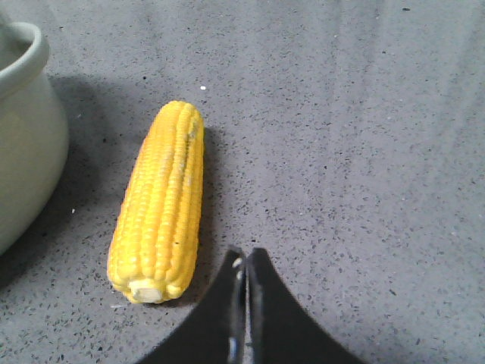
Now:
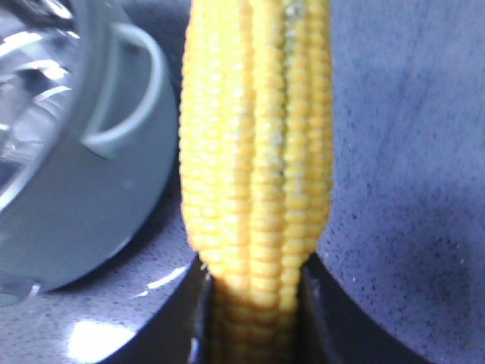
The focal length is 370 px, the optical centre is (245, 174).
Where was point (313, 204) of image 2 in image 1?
moved
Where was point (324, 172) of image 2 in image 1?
moved
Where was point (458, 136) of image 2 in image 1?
[348, 165]
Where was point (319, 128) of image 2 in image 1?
moved
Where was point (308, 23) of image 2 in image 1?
moved
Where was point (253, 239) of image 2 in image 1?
moved
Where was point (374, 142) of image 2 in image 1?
[273, 173]
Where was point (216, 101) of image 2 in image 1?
moved
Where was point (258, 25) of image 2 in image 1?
moved
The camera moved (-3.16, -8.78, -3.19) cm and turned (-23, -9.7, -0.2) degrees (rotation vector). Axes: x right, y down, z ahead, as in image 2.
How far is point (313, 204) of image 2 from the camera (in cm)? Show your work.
Match in image 1: it moved, so can't triangulate
Depth by eye ~ 9.4 cm
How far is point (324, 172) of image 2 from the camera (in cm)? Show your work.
Match in image 1: it moved, so can't triangulate
Depth by eye ~ 9.7 cm
